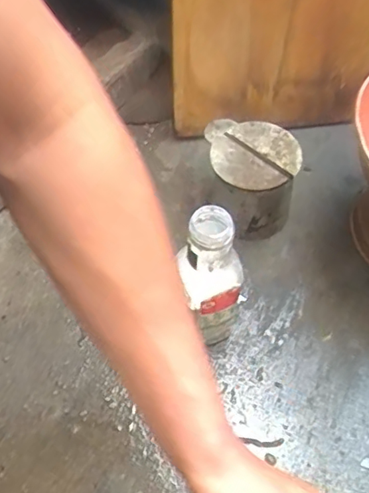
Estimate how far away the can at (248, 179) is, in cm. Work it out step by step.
Opposite edges: (252, 120), (252, 239)
True size ≈ 15.2 cm
Size in the image = 239 - 120 = 119 px
Focal length ≈ 530 px
Depth = focal length · true size / size in the image = 530 · 15.2 / 119 = 67.7 cm
